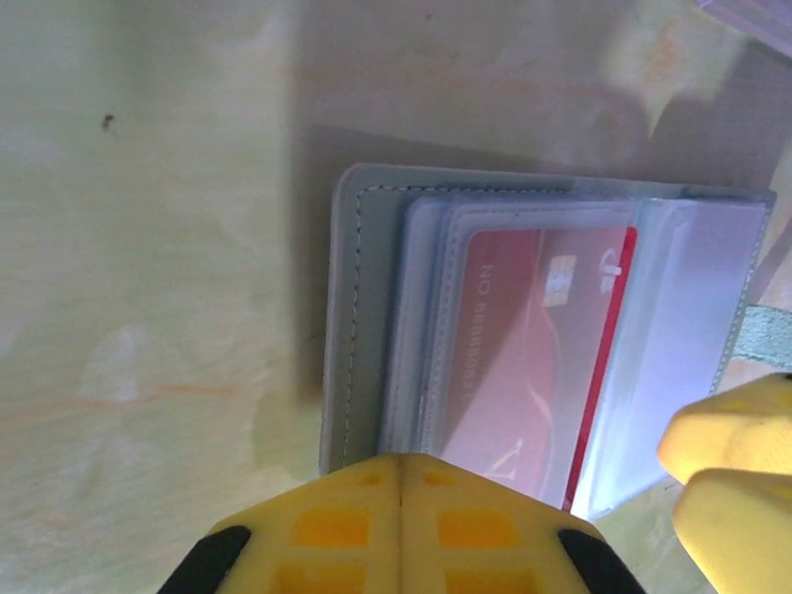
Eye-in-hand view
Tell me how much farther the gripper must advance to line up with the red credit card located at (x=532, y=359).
~1.7 centimeters
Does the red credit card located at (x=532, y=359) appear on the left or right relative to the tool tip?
right
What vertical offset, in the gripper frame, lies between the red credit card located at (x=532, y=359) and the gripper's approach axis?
up: 0.9 centimeters
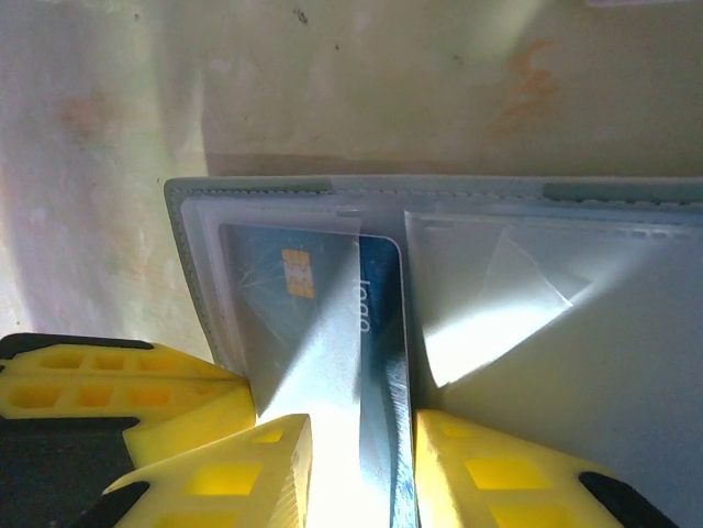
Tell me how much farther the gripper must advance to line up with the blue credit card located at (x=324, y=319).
~1.4 centimeters
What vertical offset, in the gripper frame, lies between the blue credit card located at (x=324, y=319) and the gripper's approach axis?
up: 2.0 centimeters
